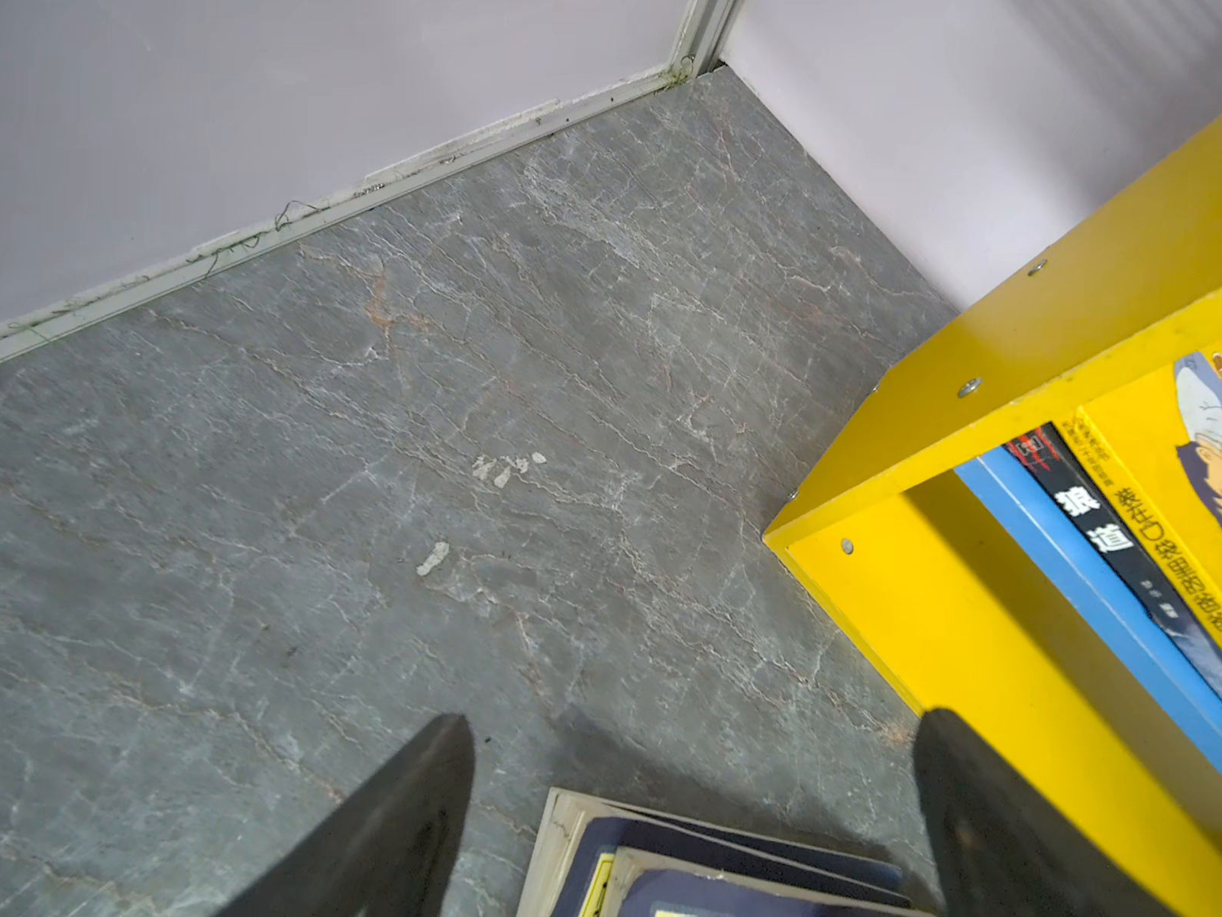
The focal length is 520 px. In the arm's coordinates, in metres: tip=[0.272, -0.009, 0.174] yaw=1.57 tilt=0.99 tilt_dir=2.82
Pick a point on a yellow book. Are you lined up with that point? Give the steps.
Yellow book: pixel (1211, 460)
Going straight down, the gripper lands at: (518, 732)
Offset right in the picture ≈ 0.229 m
Offset up in the picture ≈ 0.090 m
Picture right, in the arm's axes = (cos(yaw), sin(yaw)) = (cos(1.57), sin(1.57)) = (0.001, 1.000)
Picture up, in the arm's axes = (-sin(yaw), cos(yaw)) = (-1.000, 0.001)
Move = offset right * picture right + offset up * picture up = 0.229 * (0.001, 1.000) + 0.090 * (-1.000, 0.001) = (-0.090, 0.229) m
Goal = tip + move = (0.272, -0.009) + (-0.090, 0.229) = (0.182, 0.220) m
Distance to move = sqrt((-0.090)^2 + 0.229^2) = 0.246 m
Lined up (within 0.02 m)? 0.246 >= 0.02, so no
